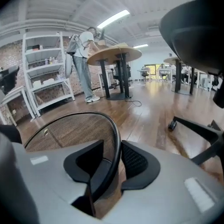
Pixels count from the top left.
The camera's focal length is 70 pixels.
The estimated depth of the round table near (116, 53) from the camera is 0.73 m.
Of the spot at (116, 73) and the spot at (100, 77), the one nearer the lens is the spot at (116, 73).
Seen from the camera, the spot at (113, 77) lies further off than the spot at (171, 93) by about 1.15 m.
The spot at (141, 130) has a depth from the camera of 0.43 m.
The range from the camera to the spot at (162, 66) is 2.71 m.
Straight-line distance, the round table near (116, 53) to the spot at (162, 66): 3.81 m.
